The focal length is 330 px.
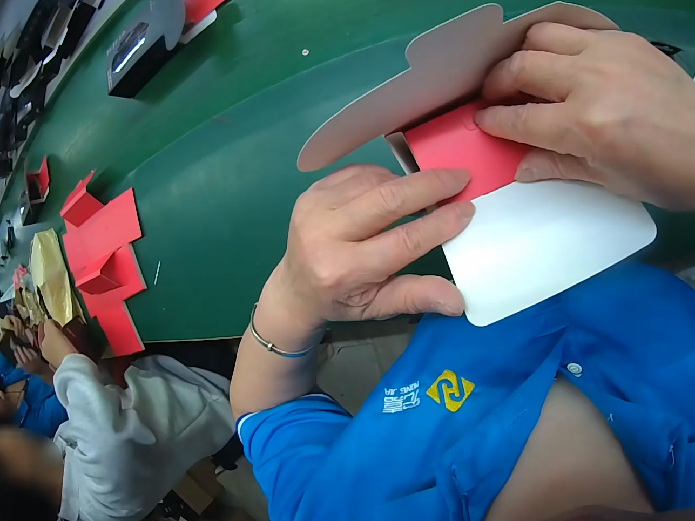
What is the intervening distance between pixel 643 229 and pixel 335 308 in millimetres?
162

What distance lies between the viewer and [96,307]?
573mm

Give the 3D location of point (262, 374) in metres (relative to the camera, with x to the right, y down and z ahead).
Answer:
(-0.071, 0.094, 0.256)

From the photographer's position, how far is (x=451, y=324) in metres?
0.237

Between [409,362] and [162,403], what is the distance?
60.0cm

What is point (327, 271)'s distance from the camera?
15.4cm

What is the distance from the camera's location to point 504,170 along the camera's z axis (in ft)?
0.514

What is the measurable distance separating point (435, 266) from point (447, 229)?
0.020 metres

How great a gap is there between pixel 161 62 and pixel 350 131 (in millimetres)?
458

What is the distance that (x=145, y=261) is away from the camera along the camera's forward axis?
0.487m

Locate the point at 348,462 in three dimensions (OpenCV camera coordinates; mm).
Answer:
(-1, 135, 192)

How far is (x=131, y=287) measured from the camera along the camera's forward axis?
0.508m

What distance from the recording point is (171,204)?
439 mm

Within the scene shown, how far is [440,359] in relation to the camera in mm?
219

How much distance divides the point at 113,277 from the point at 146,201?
18.7 centimetres

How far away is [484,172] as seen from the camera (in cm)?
16.1

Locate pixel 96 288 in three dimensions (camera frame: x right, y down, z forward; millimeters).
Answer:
(-545, 62, 564)
